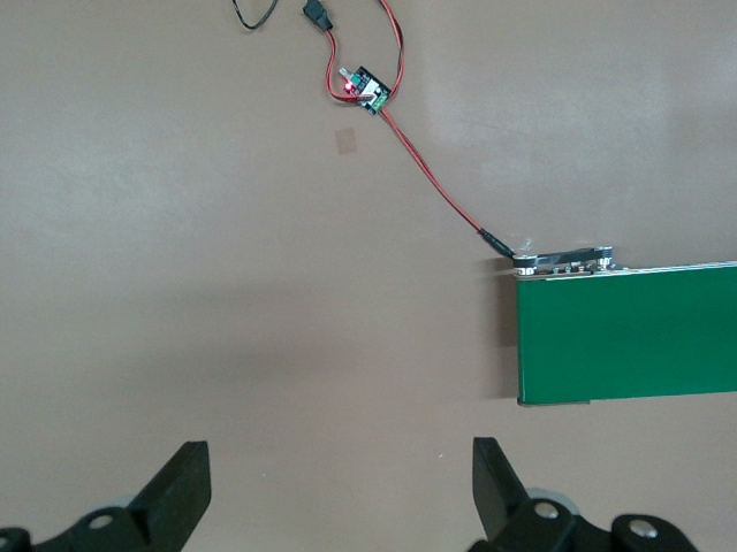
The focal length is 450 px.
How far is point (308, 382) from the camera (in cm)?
60.4
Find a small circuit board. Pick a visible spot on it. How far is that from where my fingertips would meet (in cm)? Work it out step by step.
Where the fingertips would meet: at (344, 449), depth ≈ 16.4 cm
Small circuit board: at (362, 83), depth ≈ 53.0 cm
Ahead = object depth - fingertip depth = 53.0 - 16.4 = 36.6 cm
Right of the fingertips ≈ -0.1 cm
Down from the fingertips ≈ -29.8 cm
Straight-line distance = √(ahead² + right² + down²) = √(36.6² + (-0.1)² + (-29.8)²) = 47.2 cm
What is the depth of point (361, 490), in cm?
62.8
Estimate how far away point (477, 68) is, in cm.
52.9
